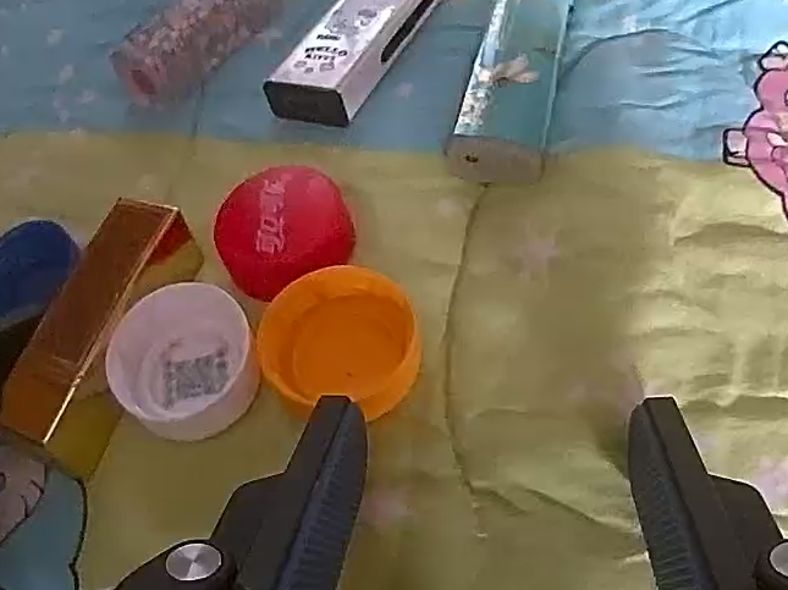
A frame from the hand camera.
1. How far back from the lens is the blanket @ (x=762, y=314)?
14.4 centimetres
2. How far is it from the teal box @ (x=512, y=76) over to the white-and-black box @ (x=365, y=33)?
4.6 centimetres
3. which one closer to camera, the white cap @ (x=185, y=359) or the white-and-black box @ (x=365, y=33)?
the white cap
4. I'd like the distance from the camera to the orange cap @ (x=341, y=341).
13.9 centimetres
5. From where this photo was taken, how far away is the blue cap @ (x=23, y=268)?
15.2 centimetres
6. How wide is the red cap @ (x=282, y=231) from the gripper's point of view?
3.0 centimetres
